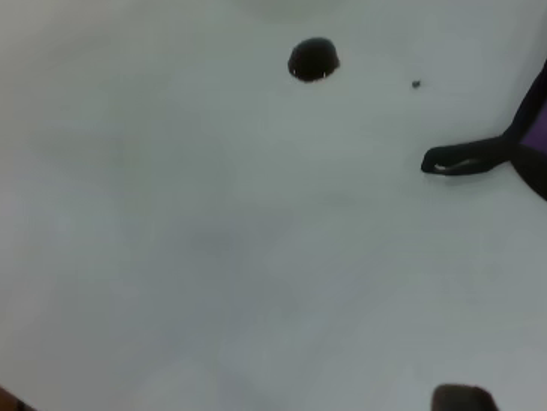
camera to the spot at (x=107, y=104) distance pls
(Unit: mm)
520 mm
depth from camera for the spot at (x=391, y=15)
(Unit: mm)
496 mm
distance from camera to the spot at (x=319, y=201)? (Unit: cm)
47.3 cm
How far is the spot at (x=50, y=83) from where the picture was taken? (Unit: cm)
53.3 cm
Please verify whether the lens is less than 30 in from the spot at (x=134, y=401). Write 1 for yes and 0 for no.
1
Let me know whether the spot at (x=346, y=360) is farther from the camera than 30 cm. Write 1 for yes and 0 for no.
1
